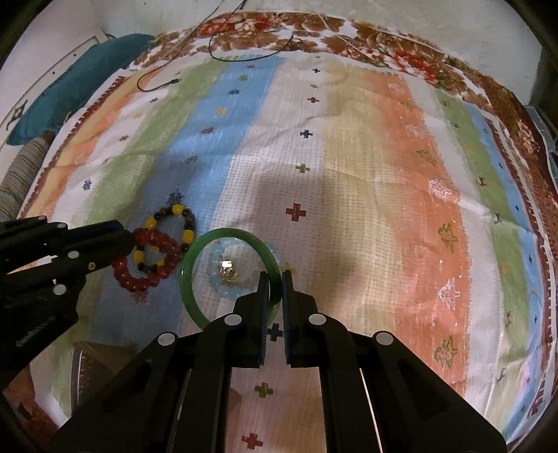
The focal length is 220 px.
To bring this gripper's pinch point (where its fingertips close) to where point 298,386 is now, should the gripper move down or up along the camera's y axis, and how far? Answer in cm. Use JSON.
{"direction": "down", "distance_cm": 9.8}

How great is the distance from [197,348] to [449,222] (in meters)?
0.287

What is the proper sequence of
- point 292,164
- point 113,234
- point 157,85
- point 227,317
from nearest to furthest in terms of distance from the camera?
1. point 227,317
2. point 113,234
3. point 292,164
4. point 157,85

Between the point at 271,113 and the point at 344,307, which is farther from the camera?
the point at 271,113

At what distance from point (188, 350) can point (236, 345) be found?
0.060 feet

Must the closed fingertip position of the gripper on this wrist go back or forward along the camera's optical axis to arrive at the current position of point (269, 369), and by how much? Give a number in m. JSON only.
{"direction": "forward", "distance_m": 0.024}

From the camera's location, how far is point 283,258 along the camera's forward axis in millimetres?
196

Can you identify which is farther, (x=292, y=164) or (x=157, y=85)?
(x=157, y=85)

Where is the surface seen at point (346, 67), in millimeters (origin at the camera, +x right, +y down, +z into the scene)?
(158, -374, 379)

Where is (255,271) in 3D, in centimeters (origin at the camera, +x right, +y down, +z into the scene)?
(-2.1, 3.9, 19.1)

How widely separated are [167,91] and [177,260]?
0.385 m

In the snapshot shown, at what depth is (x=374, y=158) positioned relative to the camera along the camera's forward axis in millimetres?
244

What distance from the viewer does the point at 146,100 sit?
1.130 ft

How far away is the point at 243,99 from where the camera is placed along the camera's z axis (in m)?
0.313

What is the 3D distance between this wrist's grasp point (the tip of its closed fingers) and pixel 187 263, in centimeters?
6.5

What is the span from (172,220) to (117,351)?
6.50 inches

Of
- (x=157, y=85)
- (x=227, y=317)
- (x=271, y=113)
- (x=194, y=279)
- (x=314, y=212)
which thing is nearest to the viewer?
(x=227, y=317)

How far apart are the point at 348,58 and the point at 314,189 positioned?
47.1 cm

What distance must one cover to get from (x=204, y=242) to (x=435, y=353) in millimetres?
243

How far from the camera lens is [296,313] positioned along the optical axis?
8.4cm

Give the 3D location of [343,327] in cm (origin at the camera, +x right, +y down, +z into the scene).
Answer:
(2.5, 3.8, 7.3)

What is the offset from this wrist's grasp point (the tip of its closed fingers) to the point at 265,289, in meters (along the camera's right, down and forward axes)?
(-0.007, -0.006, -0.026)

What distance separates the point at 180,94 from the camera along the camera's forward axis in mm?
338

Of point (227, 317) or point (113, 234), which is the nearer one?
point (227, 317)

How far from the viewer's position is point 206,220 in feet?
0.711

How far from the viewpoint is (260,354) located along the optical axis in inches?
2.64

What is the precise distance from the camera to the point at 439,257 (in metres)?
0.190
